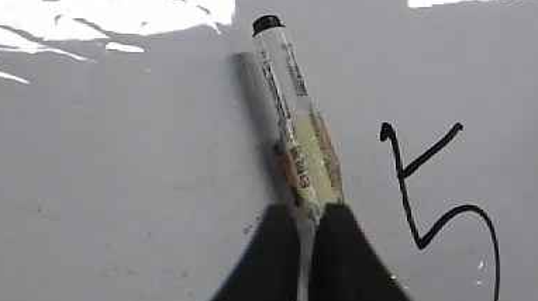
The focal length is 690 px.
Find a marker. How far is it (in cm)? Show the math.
Location: (310, 152)
Edges: (277, 122), (317, 110)
Size in the image = sqrt((317 - 277)^2 + (122 - 110)^2) = 42 px
Real size: about 2.0 cm
Depth = focal length * real size / size in the image = 690 * 2.0 / 42 = 32.9 cm
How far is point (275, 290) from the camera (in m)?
0.08
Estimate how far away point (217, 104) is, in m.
0.30
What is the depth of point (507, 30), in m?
0.43
